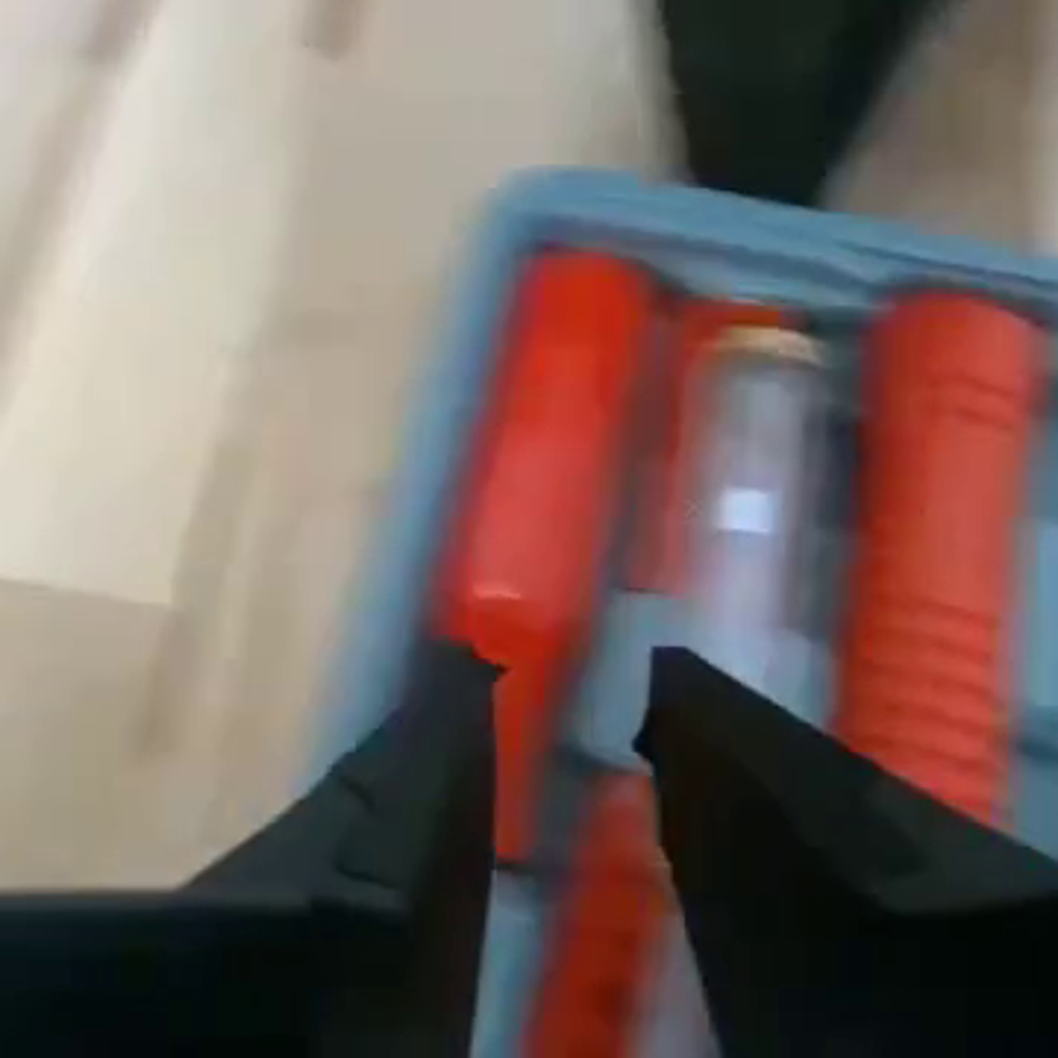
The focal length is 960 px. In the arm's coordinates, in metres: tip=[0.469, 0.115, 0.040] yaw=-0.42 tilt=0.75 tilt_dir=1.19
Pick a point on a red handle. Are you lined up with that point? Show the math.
Red handle: pixel (542, 442)
Where the gripper would land if lowered vertically: (580, 712)
Offset right in the image ≈ -0.004 m
Offset up in the image ≈ 0.034 m
Image right, in the arm's axes = (cos(yaw), sin(yaw)) = (cos(-0.42), sin(-0.42)) = (0.913, -0.408)
Image up, in the arm's axes = (-sin(yaw), cos(yaw)) = (0.408, 0.913)
Move = offset right × image right + offset up × image up = -0.004 × (0.913, -0.408) + 0.034 × (0.408, 0.913) = (0.010, 0.033) m
Goal = tip + move = (0.469, 0.115) + (0.010, 0.033) = (0.479, 0.148) m
Distance to move = √(0.010² + 0.033²) = 0.034 m
Lined up (within 0.02 m)? 0.034 ≥ 0.02, so no
